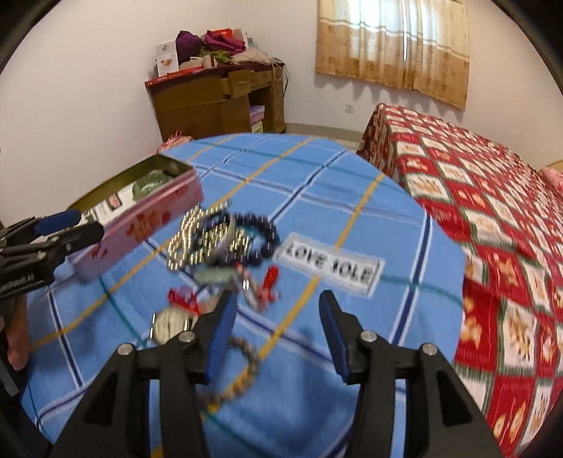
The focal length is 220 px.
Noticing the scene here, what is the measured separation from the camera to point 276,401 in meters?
0.107

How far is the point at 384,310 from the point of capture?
0.140 meters

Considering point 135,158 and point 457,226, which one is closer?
point 457,226

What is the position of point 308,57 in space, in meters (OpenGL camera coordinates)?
(0.318, 1.736, -1.492)

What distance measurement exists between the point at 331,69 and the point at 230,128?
1.220 m

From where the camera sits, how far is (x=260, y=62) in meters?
1.188

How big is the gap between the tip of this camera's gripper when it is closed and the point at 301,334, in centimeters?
3.8

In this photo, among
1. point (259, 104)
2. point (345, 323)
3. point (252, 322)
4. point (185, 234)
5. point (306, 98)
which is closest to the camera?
point (345, 323)

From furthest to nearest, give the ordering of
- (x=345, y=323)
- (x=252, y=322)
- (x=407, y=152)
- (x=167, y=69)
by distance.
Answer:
(x=167, y=69) → (x=407, y=152) → (x=252, y=322) → (x=345, y=323)

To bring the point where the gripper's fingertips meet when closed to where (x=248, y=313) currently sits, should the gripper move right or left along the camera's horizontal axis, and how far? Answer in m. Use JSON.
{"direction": "left", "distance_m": 0.021}

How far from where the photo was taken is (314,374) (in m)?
0.119

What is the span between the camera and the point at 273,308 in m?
0.164

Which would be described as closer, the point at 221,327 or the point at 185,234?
the point at 221,327

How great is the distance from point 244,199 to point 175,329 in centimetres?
17.9

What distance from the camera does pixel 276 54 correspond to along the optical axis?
5.051 feet

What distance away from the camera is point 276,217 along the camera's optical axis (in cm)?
23.9

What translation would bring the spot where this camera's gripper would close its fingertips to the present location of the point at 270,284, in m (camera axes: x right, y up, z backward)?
(-0.005, 0.001, -0.045)

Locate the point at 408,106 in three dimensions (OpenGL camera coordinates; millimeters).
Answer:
(1290, 1298, -1489)

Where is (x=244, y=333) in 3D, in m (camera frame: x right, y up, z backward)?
(-0.023, -0.069, -0.148)

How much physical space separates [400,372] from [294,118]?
2.416 metres

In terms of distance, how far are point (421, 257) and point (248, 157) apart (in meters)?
0.300

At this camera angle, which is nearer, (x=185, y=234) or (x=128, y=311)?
(x=128, y=311)

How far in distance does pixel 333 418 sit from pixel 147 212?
261mm

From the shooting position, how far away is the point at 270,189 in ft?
0.907

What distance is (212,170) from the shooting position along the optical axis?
1.081 ft

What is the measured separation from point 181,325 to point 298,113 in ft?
7.690

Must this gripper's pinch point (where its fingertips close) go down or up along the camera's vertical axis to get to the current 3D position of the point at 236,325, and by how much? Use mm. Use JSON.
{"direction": "down", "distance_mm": 28}
